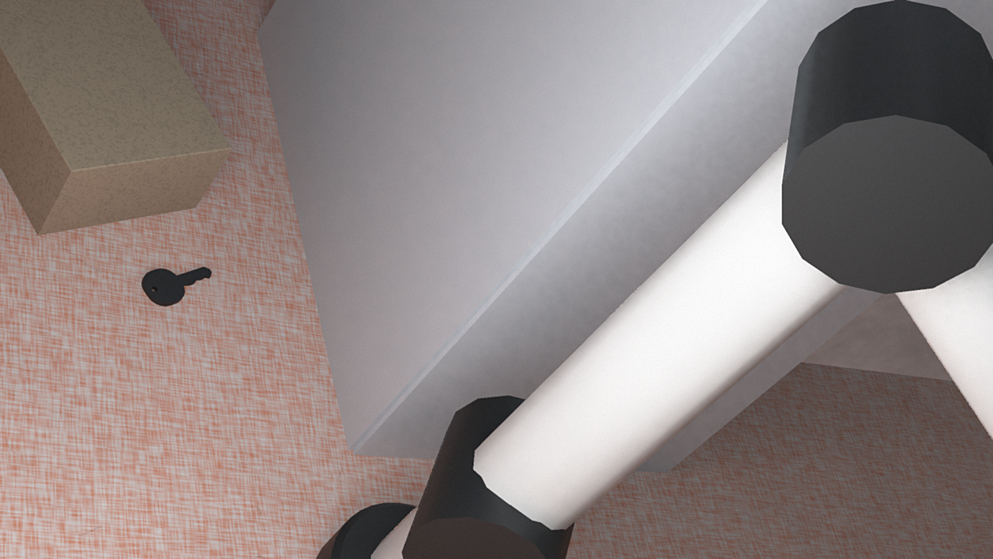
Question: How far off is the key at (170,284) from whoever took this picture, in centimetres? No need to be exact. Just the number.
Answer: 90

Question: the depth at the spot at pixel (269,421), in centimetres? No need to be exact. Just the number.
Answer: 88

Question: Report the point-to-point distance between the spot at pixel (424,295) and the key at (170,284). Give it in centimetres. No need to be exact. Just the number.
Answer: 17

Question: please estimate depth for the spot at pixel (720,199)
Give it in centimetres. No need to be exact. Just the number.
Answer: 77

